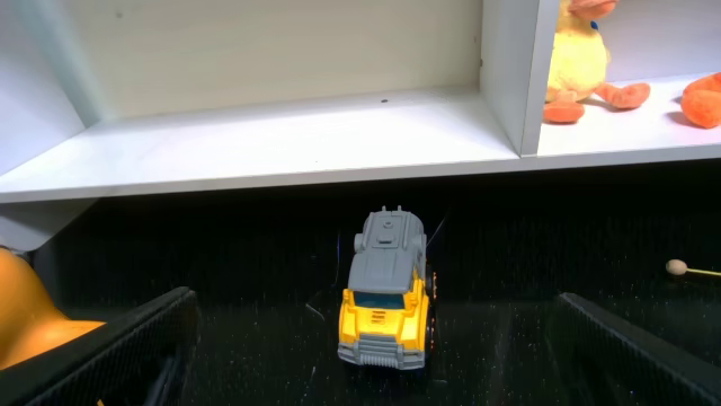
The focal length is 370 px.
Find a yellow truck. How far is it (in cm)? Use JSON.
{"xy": [389, 294], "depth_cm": 22.6}
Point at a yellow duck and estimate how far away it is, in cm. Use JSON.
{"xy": [581, 56], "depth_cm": 32.5}
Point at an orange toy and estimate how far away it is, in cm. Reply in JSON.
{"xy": [702, 94], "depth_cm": 27.8}
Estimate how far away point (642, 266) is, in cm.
30.3
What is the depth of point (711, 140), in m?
0.27
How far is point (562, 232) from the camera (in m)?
0.35
